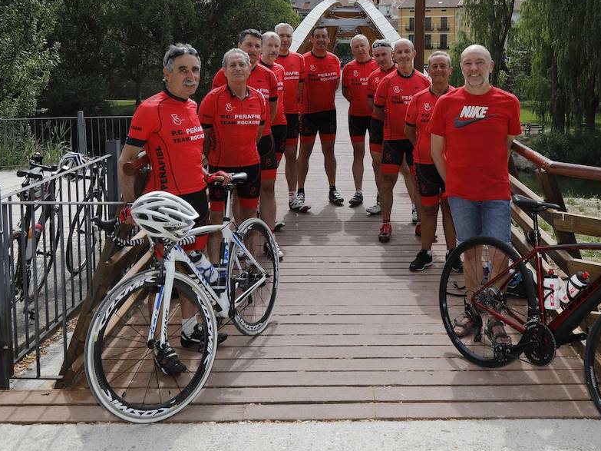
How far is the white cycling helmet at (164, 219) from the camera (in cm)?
315.0
